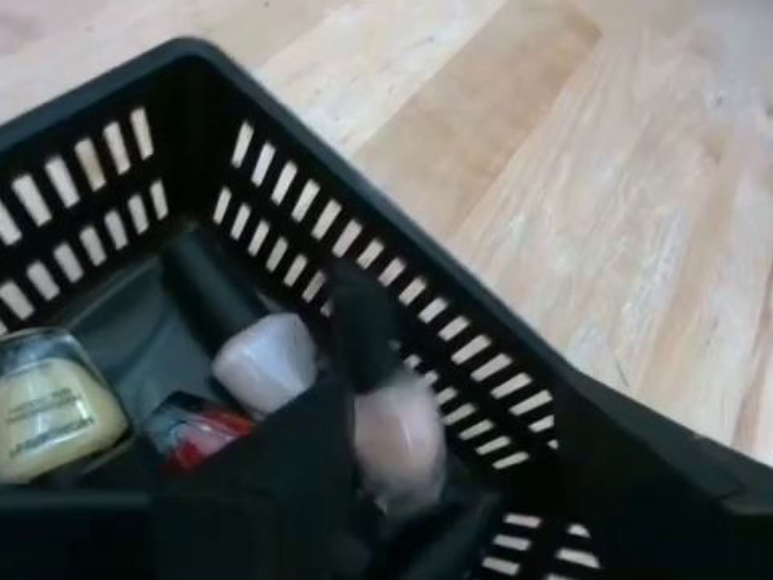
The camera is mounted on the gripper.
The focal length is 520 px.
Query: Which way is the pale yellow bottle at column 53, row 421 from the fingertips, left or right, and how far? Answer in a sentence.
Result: The left/right gap between the gripper fingers and the pale yellow bottle at column 53, row 421 measures 8.2 cm to the left.
